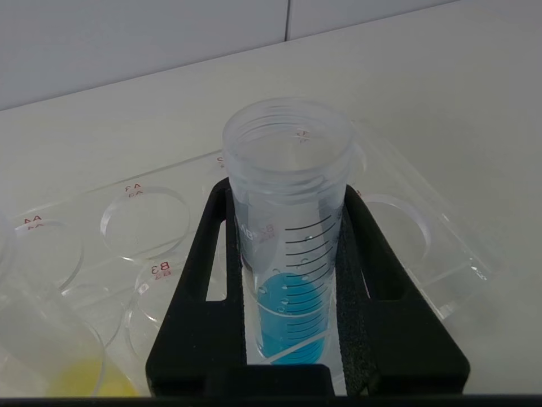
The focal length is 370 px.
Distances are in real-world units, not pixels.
Point x=425, y=178 and point x=27, y=178 are 26.4 centimeters apart.
The photo places point x=425, y=178 at a depth of 24.8 centimeters.
The estimated distance from point x=460, y=54 to point x=214, y=19 is 22.5 centimeters.
The direct distance between point x=528, y=167 and point x=336, y=78 works out to 15.5 centimeters.
Between point x=27, y=178 and point x=214, y=19, the more distant from the lens is point x=214, y=19.
In camera coordinates, point x=336, y=78 has a depth of 30.9 centimeters.
Point x=65, y=187 lies at roughly 22.9 centimeters from the camera.
The distance between the lens and point x=528, y=167 is 26.0 centimeters.
